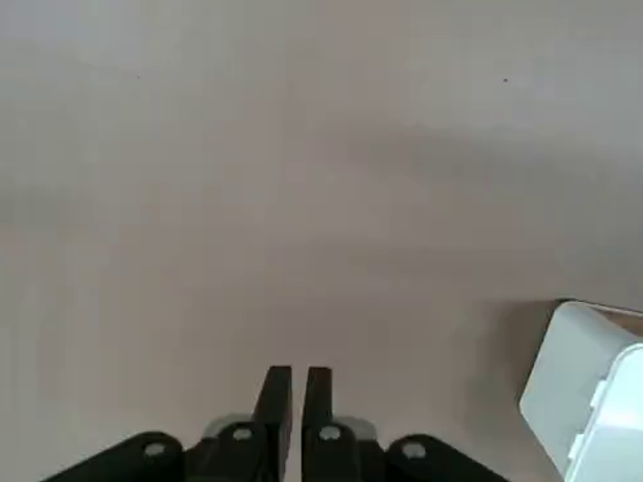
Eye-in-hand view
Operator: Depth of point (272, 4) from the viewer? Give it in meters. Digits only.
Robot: 0.386
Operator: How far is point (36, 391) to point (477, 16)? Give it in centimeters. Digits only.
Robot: 51.0
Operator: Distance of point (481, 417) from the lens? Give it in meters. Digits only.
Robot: 0.523
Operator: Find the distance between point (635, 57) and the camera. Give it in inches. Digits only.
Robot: 16.7
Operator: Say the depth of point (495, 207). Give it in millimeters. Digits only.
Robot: 455
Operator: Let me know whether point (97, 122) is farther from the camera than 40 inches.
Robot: Nope
